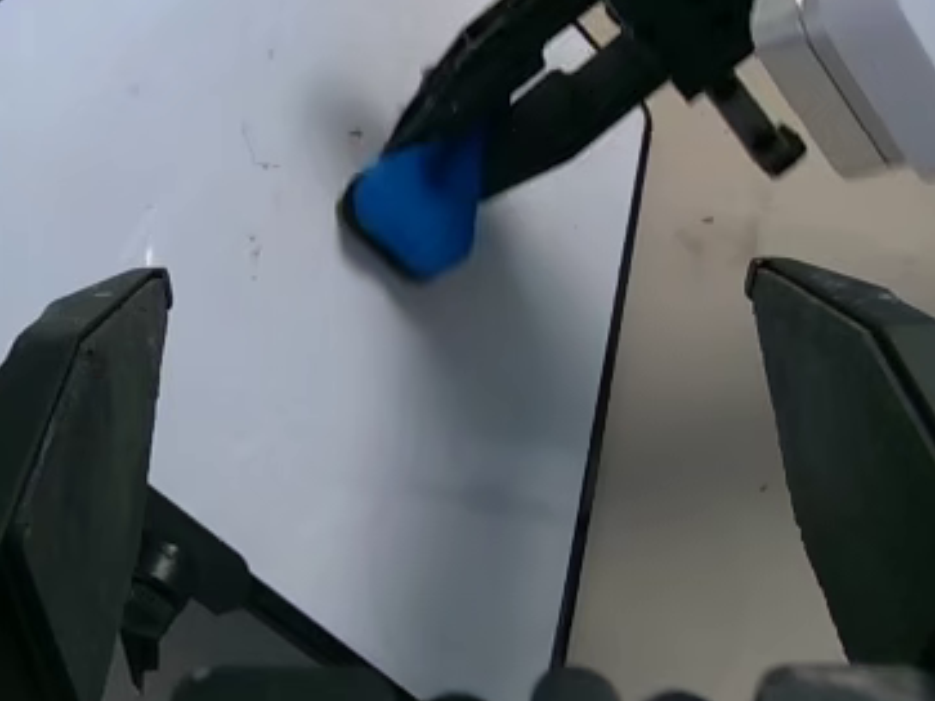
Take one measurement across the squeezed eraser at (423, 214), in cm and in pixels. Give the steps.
Real size: about 1.4 cm
Endpoints: (405, 148), (441, 274)
Size in pixels = sqrt((441 - 405)^2 + (274 - 148)^2) = 131 px
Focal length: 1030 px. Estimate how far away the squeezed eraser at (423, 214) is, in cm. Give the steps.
Depth = focal length * real size / size in pixels = 1030 * 1.4 / 131 = 11.0 cm
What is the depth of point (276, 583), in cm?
8.2
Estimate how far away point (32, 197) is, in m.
0.08
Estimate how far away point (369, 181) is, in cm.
10.8
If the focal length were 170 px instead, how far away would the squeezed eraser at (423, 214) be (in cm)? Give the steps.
Depth = focal length * real size / size in pixels = 170 * 1.4 / 131 = 1.8 cm
